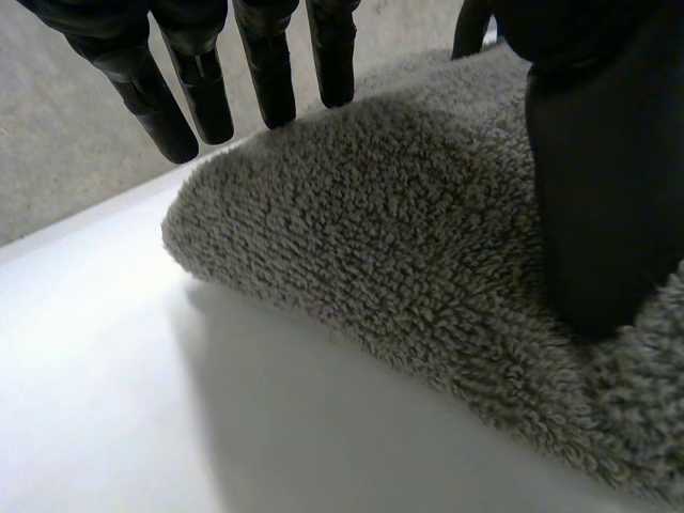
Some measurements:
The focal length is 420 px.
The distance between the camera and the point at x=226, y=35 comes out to 23.8 inches.
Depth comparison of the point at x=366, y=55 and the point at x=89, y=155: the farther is the point at x=366, y=55.
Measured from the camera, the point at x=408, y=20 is 29.3 inches away.
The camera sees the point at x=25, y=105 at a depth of 20.2 inches.
